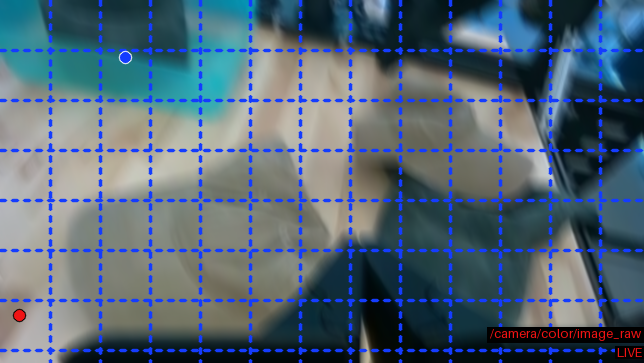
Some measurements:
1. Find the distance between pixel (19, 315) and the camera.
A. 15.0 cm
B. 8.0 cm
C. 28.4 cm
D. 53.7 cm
C. 28.4 cm
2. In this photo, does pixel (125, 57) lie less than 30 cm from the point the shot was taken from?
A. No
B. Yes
A. No
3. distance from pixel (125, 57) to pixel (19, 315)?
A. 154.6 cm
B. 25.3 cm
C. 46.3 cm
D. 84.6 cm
B. 25.3 cm
